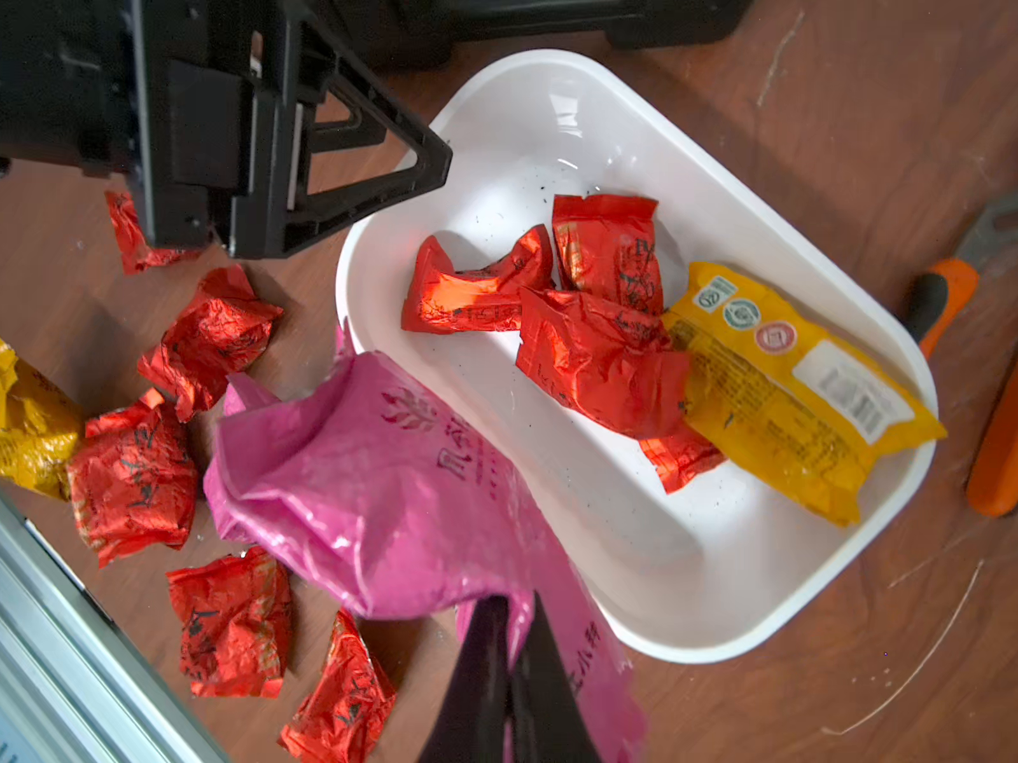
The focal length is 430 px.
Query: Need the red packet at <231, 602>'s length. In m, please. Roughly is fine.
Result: 0.08 m
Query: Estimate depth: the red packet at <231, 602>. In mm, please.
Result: 238 mm
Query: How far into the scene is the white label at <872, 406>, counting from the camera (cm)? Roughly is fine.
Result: 16 cm
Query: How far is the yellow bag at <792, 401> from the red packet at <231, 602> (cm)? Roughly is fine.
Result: 29 cm
